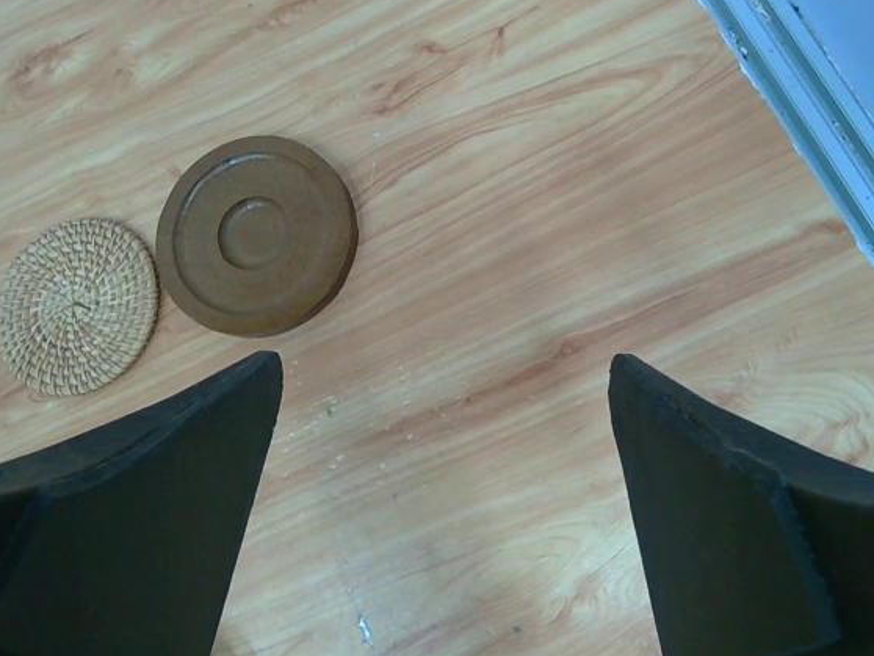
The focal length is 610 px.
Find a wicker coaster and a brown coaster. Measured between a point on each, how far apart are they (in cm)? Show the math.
Wicker coaster: pixel (82, 293), depth ≈ 33.4 cm
Brown coaster: pixel (259, 230), depth ≈ 32.5 cm
Offset in the image plane ≈ 10.7 cm
Depth offset = 33.4 - 32.5 = 0.9 cm
Distance = √(offset in the image plane² + depth offset²) = √(10.7² + 0.9²) = 10.7 cm
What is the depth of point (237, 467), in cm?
12.3
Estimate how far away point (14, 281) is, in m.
0.340
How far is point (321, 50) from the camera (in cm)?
34.8
